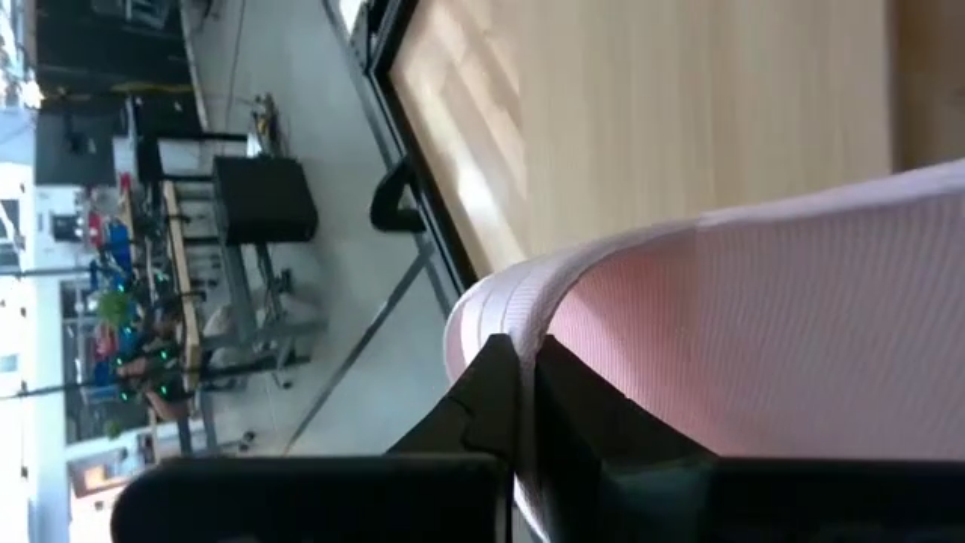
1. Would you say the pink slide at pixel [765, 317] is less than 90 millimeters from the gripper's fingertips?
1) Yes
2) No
1
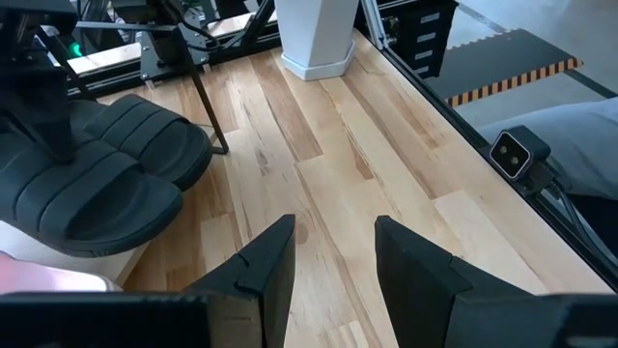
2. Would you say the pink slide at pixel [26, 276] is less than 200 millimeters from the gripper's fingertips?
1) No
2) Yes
1
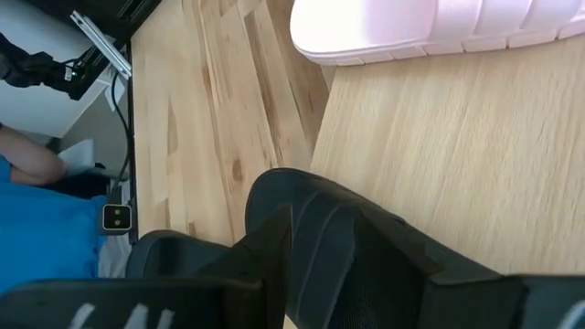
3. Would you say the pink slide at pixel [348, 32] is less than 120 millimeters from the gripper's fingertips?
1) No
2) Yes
1
